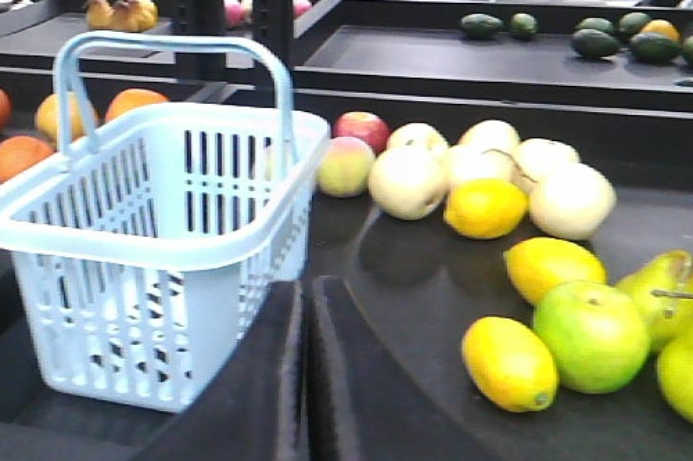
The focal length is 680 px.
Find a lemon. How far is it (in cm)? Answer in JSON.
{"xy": [485, 208], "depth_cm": 71.1}
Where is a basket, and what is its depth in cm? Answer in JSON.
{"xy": [143, 327], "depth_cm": 45.6}
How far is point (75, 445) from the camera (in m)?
0.38
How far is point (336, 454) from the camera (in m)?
0.08
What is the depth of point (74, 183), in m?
0.56
